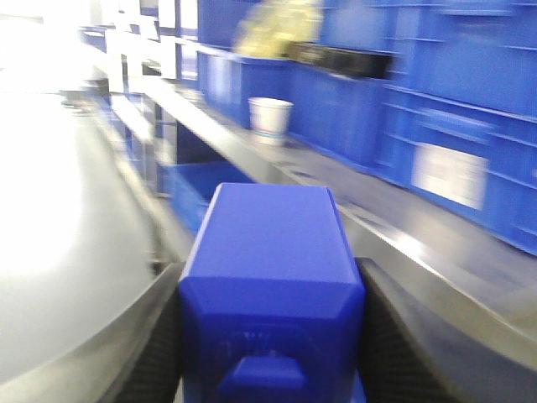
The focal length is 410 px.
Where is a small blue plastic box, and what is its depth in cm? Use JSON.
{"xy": [270, 253], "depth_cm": 10.6}
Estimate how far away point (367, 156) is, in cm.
82.3
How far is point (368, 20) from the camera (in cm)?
82.0
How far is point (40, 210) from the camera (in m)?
2.830
